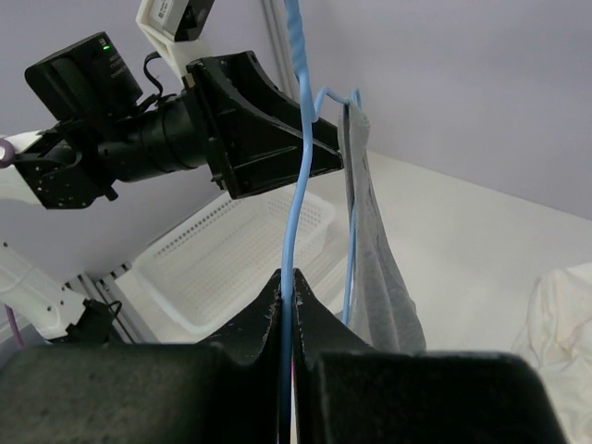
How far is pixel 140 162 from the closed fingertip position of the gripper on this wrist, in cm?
21.4

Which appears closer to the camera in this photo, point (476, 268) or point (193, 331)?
point (193, 331)

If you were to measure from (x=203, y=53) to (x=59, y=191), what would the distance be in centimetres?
18.1

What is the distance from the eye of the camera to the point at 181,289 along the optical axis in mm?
752

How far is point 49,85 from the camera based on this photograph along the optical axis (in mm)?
269

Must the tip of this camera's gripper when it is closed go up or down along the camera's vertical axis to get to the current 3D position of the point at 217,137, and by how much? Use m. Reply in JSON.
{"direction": "up", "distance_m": 0.082}

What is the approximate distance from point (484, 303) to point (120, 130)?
58.0cm

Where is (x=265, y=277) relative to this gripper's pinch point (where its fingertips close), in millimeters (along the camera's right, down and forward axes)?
(-58, 85, 576)

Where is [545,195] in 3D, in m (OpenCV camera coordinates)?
(0.493, -0.058, 0.709)

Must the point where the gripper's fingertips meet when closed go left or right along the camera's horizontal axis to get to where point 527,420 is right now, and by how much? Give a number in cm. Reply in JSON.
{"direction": "right", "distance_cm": 2.3}

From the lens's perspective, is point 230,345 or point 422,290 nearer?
point 230,345

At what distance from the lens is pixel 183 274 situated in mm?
772

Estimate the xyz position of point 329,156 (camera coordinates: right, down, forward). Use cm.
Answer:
(2.4, -4.9, 25.9)

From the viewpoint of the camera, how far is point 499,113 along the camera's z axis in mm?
675

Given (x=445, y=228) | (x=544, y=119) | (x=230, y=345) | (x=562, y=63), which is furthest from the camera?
(x=445, y=228)

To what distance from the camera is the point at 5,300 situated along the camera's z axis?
488 millimetres

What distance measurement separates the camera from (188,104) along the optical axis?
255mm

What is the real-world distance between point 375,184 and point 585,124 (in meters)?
0.41

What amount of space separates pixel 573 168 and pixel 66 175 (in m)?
0.77

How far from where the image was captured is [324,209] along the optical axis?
70.6cm

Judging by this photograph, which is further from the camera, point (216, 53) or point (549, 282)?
point (216, 53)

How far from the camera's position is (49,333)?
20.78 inches

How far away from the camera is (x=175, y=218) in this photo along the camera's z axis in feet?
3.20

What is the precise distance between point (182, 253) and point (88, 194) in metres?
0.45

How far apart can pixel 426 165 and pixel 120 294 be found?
0.77m

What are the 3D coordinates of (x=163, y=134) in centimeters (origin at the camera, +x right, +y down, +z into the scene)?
(-10.5, -7.2, 28.7)

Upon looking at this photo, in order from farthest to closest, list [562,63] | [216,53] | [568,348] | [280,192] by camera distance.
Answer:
[216,53], [280,192], [562,63], [568,348]
